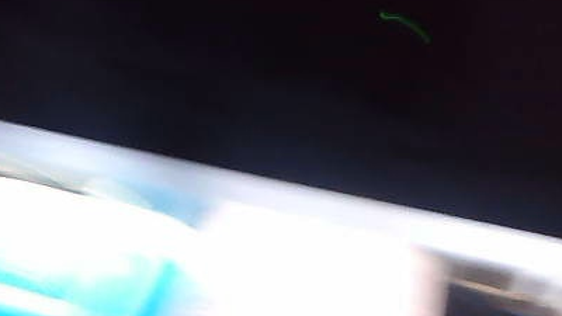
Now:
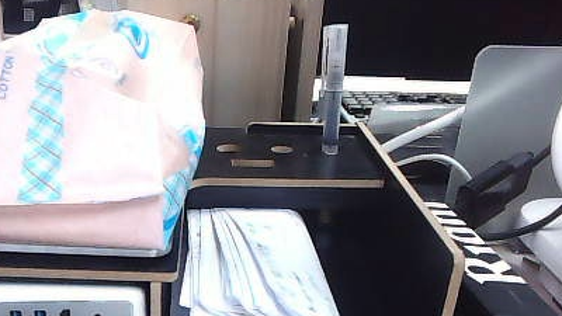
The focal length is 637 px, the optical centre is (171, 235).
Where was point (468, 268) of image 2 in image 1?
out of view
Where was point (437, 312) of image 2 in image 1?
out of view
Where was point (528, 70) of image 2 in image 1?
out of view
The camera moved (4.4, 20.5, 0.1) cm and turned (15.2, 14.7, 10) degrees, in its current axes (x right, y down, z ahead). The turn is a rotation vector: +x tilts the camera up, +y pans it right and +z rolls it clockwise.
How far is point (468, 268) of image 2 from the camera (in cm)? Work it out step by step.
Same point in image 1: out of view, so can't triangulate
Estimated depth ~ 34.5 cm
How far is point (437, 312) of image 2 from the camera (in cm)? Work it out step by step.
Same point in image 1: out of view, so can't triangulate
Estimated depth ~ 29.2 cm
